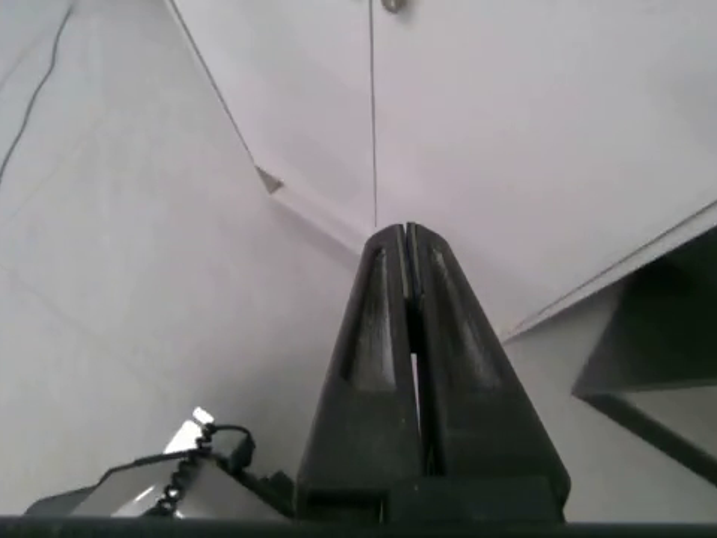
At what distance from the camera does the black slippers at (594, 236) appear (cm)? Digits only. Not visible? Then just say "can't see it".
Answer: can't see it
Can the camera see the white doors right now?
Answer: yes
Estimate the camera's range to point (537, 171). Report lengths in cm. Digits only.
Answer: 39.9
